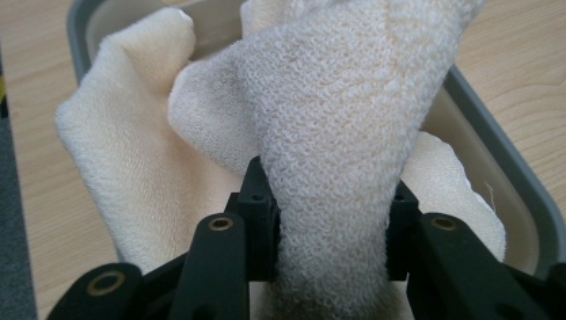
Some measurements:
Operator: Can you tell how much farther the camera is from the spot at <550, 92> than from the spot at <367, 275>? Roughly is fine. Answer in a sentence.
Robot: Compared with the spot at <367, 275>, the spot at <550, 92> is farther from the lens by 0.17 m.
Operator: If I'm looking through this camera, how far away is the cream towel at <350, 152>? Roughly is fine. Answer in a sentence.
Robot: From the lens, the cream towel at <350, 152> is about 0.07 m away.
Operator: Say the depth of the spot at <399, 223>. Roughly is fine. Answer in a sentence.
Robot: The camera's distance to the spot at <399, 223> comes out to 0.08 m.
